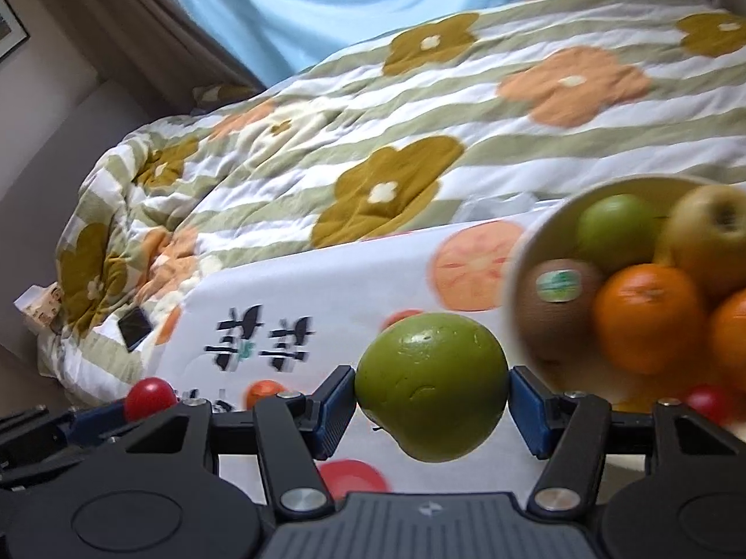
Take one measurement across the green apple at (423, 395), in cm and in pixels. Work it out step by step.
Actual span ≈ 4.4 cm
Opposite edges: (388, 433), (487, 329)
Span in pixels = √((487 − 388)² + (433 − 329)²) = 144 px
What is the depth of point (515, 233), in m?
0.33
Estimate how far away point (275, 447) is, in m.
0.07
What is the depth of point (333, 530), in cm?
5.0
